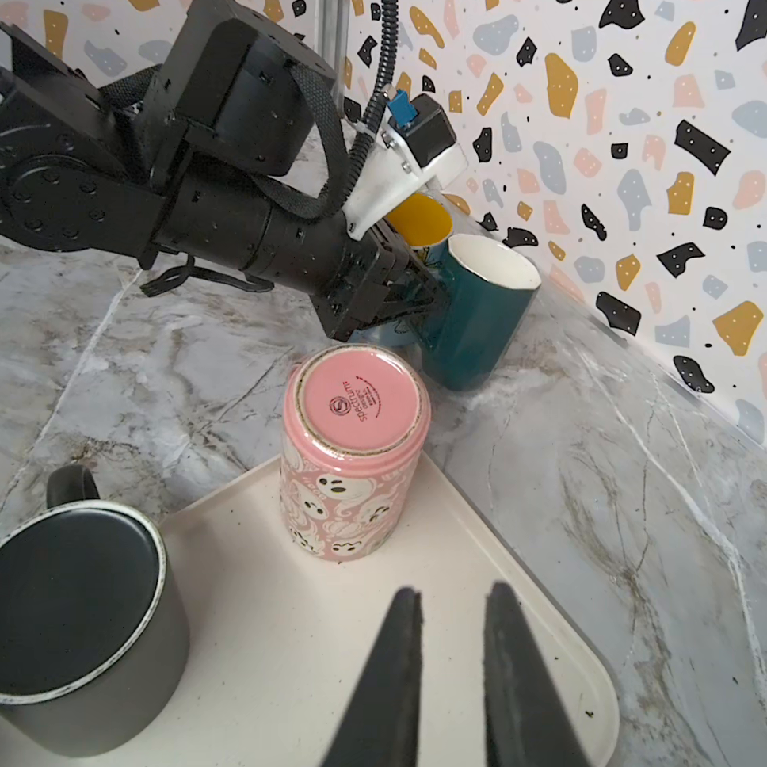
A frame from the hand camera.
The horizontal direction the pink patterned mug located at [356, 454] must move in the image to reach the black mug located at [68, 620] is left.
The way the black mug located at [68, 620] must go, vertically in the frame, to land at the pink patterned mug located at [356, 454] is up.
